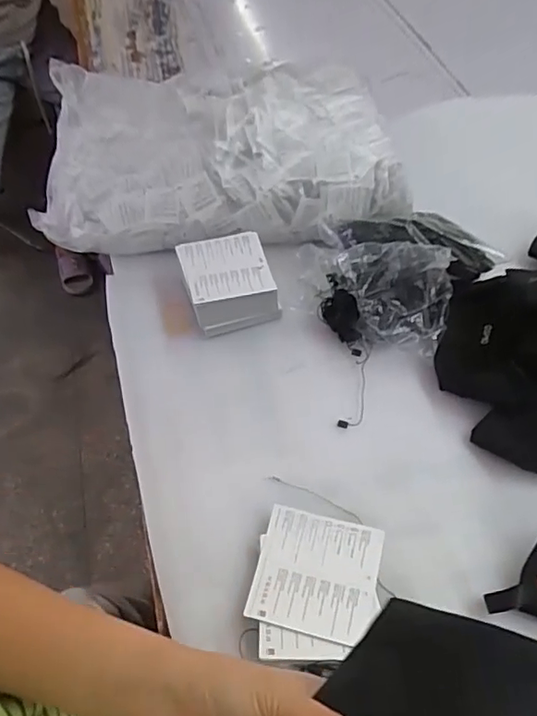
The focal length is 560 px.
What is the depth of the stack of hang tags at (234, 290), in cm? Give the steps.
Endpoints: (217, 238), (243, 328)
Real span: about 10.5 cm
Span in the image = sqrt((243 - 217)^2 + (328 - 238)^2) = 94 px
Distance = focal length * real span / span in the image = 560 * 10.5 / 94 = 62.6 cm
